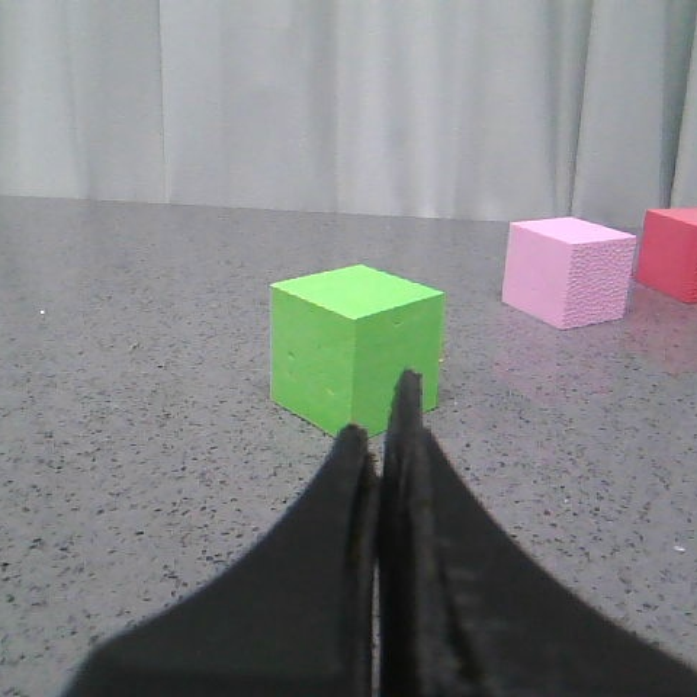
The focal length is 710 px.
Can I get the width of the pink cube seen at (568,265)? 0.084 m.
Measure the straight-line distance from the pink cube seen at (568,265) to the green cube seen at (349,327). 0.211 m.
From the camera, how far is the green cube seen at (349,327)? 0.305 m.
